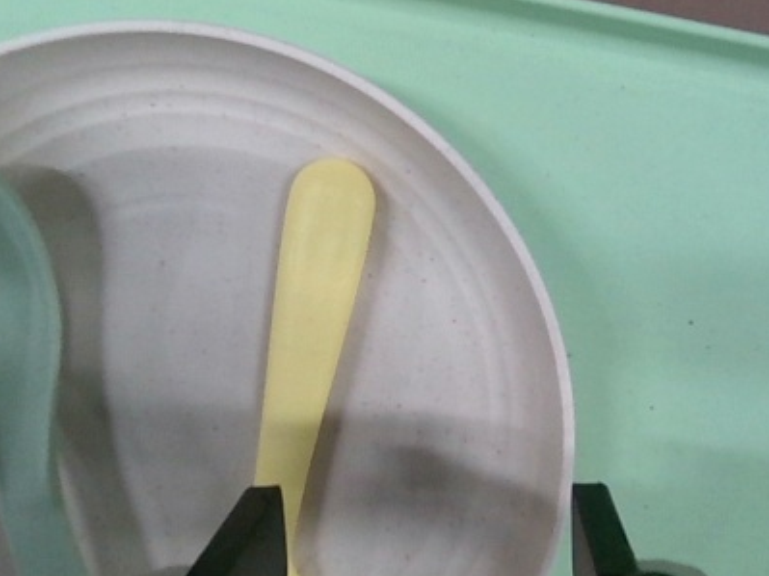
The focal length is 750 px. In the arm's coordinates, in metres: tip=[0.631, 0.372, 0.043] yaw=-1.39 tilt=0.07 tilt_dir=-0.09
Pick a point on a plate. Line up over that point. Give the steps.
Plate: at (455, 417)
Where the gripper would land: (432, 463)
Gap right in the picture ≈ 0.006 m
Gap up in the picture ≈ 0.012 m
Picture right, in the arm's axes = (cos(yaw), sin(yaw)) = (cos(-1.39), sin(-1.39)) = (0.180, -0.984)
Picture up, in the arm's axes = (-sin(yaw), cos(yaw)) = (0.984, 0.180)
Move = gap right × picture right + gap up × picture up = 0.006 × (0.180, -0.984) + 0.012 × (0.984, 0.180) = (0.013, -0.004) m
Goal = tip + move = (0.631, 0.372) + (0.013, -0.004) = (0.644, 0.368) m
Length of the move = √(0.013² + (-0.004)²) = 0.014 m
Lined up already (within 0.02 m)? 0.014 < 0.02, so yes
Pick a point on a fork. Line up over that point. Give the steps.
Fork: at (309, 357)
Where the gripper would land: (432, 463)
Gap right in the picture ≈ -0.030 m
Gap up in the picture ≈ 0.031 m
Picture right, in the arm's axes = (cos(yaw), sin(yaw)) = (cos(-1.39), sin(-1.39)) = (0.180, -0.984)
Picture up, in the arm's axes = (-sin(yaw), cos(yaw)) = (0.984, 0.180)
Move = gap right × picture right + gap up × picture up = -0.030 × (0.180, -0.984) + 0.031 × (0.984, 0.180) = (0.025, 0.035) m
Goal = tip + move = (0.631, 0.372) + (0.025, 0.035) = (0.656, 0.407) m
Length of the move = √(0.025² + 0.035²) = 0.043 m
Lined up already (within 0.02 m)? 0.043 ≥ 0.02, so no
